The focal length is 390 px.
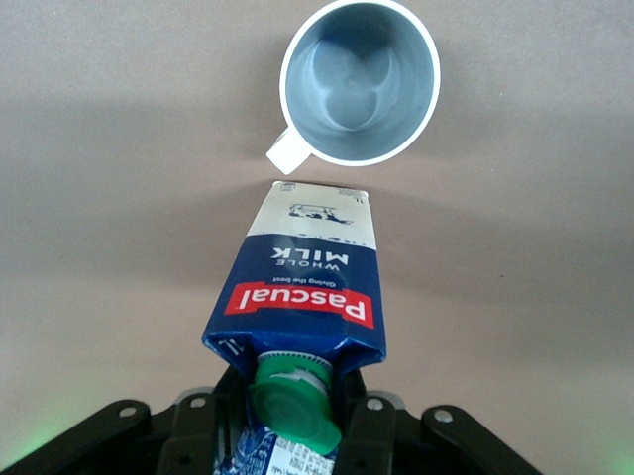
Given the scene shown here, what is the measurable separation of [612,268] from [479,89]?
205mm

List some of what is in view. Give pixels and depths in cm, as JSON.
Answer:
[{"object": "milk", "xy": [298, 287], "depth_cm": 15.1}, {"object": "cup", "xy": [360, 80], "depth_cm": 27.8}, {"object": "green cap", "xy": [294, 400], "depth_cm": 12.4}]

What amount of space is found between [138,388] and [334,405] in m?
0.373

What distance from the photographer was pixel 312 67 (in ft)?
0.897

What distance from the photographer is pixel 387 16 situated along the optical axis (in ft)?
0.640

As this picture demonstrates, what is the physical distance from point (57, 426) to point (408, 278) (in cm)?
44.6

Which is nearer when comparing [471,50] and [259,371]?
[259,371]

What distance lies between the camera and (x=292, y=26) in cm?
26.8

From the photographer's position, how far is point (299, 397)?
0.123 meters

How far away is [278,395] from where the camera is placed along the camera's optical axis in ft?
0.410

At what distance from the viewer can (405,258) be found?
0.341 metres

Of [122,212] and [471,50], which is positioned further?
[122,212]

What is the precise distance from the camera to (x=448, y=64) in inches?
10.84

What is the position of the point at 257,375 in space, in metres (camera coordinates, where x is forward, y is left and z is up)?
(0.130, 0.021, -0.045)

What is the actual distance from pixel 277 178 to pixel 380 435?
9.67 inches

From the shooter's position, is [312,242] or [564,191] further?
[564,191]

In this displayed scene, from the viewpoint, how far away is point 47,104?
0.974 feet

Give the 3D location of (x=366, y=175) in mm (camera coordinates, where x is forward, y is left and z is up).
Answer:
(311, -37, 53)
